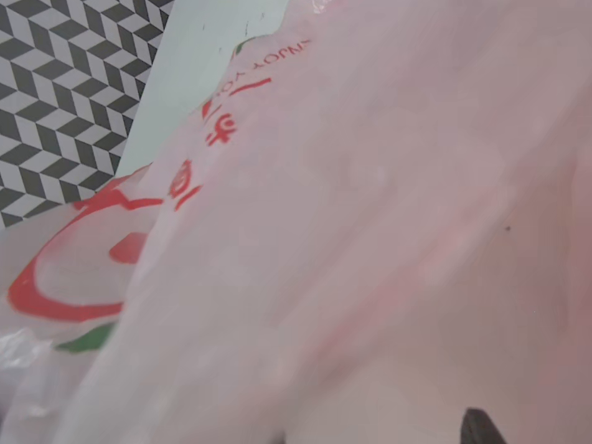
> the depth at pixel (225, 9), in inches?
17.0 in
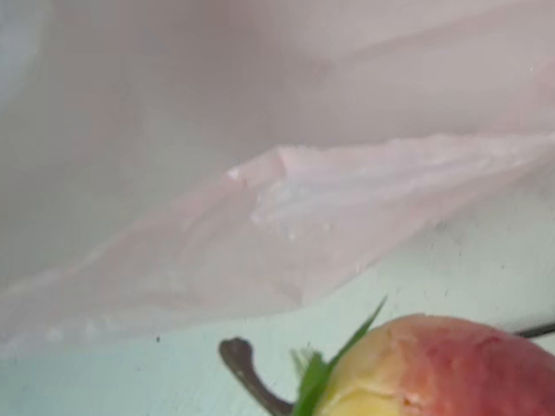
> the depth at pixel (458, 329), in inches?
3.2 in
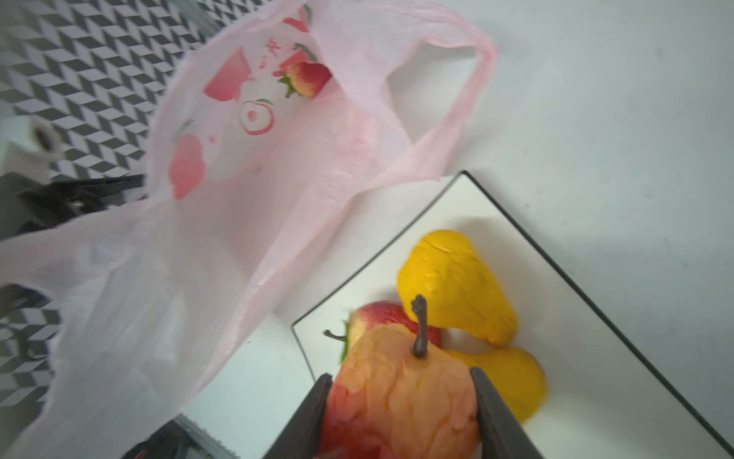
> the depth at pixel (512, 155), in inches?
8.6 in
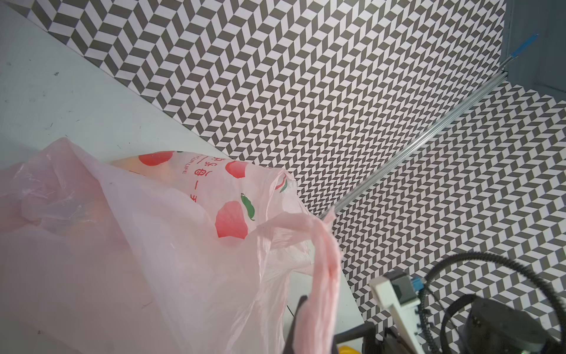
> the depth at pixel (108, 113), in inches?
14.6 in
